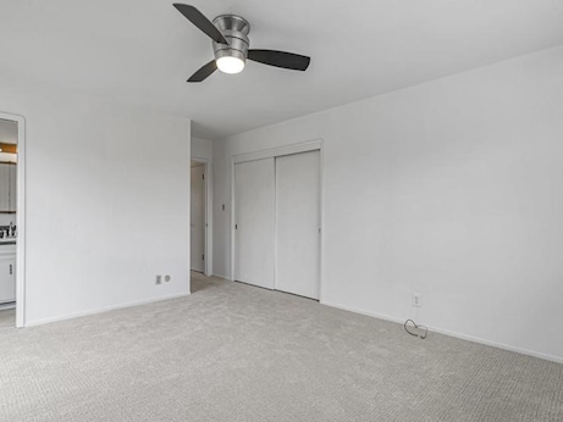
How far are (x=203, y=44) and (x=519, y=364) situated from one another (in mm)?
3476

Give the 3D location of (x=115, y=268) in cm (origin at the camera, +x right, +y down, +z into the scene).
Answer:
(-199, 69, 400)

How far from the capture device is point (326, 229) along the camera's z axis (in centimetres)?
420

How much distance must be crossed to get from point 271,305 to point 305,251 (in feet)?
2.88

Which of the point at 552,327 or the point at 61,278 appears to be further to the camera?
the point at 61,278

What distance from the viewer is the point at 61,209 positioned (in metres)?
3.61

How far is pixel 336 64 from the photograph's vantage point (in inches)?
114

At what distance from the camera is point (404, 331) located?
3.25 m

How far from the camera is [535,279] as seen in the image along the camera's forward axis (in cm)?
266

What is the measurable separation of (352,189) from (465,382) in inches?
88.1

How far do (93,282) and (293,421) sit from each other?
2989 mm

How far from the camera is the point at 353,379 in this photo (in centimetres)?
232

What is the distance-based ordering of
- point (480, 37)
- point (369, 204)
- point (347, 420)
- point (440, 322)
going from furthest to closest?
point (369, 204)
point (440, 322)
point (480, 37)
point (347, 420)

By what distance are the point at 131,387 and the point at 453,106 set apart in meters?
3.53

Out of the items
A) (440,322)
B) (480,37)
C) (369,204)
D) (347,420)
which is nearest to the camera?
(347,420)

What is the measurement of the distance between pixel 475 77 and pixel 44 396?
13.6ft

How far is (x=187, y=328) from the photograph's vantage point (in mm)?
3326

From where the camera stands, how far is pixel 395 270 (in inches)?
139

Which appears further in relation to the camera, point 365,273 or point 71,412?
point 365,273

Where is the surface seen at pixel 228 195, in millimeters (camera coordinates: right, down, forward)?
(-892, -261, 5676)

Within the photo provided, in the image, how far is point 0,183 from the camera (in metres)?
4.43

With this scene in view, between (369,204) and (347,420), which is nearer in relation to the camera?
(347,420)

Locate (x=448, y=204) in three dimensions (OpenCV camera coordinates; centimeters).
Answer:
(161, -7, 317)
